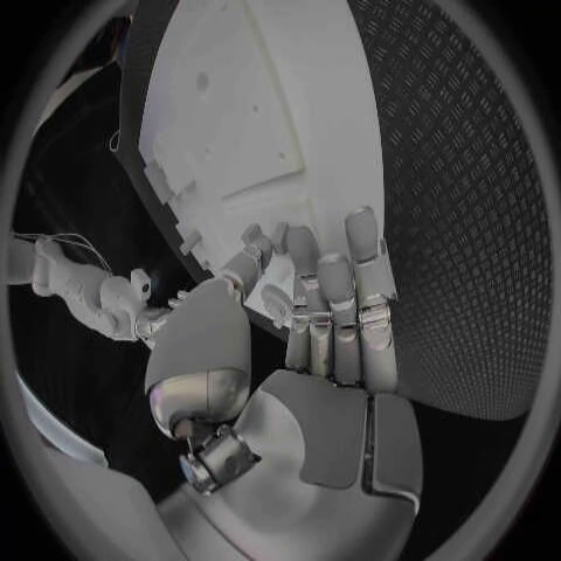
whether the spot at pixel (264, 311) is farther from the viewer than the spot at pixel (311, 180)
Yes.
whether the spot at pixel (188, 215) is farther from the viewer than the spot at pixel (344, 157)
Yes.
whether the spot at pixel (167, 226) is farther from the viewer than the spot at pixel (319, 319)
Yes.
Where along the depth axis is the spot at pixel (139, 304), counting from the camera? (Unit: meters) No need to be exact.
0.25
Distance from the spot at pixel (344, 157) to the spot at pixel (167, 226)? (Unit: meters) No need to be exact.
0.53
